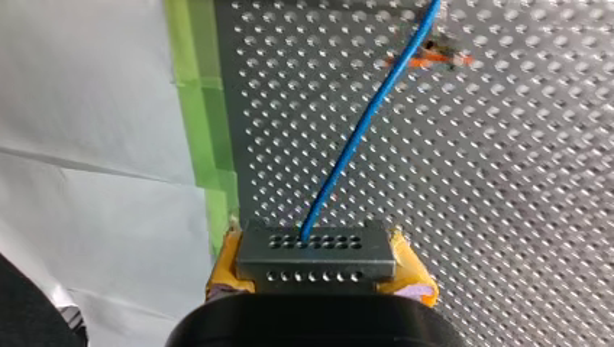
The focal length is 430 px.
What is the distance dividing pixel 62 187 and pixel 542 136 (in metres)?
0.55

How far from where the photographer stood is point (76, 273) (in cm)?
67.4

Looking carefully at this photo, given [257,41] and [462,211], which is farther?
[462,211]

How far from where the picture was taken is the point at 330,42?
0.39m

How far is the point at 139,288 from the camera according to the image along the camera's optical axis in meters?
0.64

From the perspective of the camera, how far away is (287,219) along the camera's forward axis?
493 mm

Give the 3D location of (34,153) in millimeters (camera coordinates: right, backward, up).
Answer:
(-348, -555, 40)

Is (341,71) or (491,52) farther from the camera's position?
(341,71)

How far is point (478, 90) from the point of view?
37.6 centimetres

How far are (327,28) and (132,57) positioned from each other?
0.20 m

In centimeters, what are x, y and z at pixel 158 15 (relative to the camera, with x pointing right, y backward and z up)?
(-14.2, -41.5, 16.2)

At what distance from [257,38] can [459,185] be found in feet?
0.78

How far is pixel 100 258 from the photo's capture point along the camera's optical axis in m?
0.63

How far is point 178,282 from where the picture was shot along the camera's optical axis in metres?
0.60

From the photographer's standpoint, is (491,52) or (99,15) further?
(99,15)

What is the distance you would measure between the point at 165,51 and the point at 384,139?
0.23 metres

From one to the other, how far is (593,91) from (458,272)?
21.7cm

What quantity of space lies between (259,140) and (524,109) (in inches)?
9.80

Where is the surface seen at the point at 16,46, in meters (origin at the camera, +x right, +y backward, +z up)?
(-0.320, -0.478, 0.152)

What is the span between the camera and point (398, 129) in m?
0.41

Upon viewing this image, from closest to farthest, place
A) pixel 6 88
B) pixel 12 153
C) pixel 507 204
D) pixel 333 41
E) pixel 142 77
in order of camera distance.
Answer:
pixel 333 41, pixel 507 204, pixel 142 77, pixel 6 88, pixel 12 153

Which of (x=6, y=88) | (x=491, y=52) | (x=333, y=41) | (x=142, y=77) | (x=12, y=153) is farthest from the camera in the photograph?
(x=12, y=153)

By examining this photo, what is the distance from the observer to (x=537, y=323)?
1.580 ft
